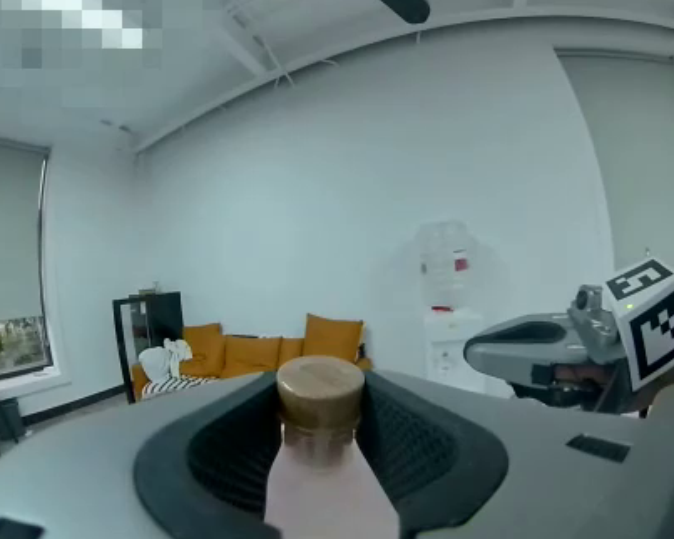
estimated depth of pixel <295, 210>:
1.91 meters
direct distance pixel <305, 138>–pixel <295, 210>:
0.60 meters
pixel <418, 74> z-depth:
1.54 meters
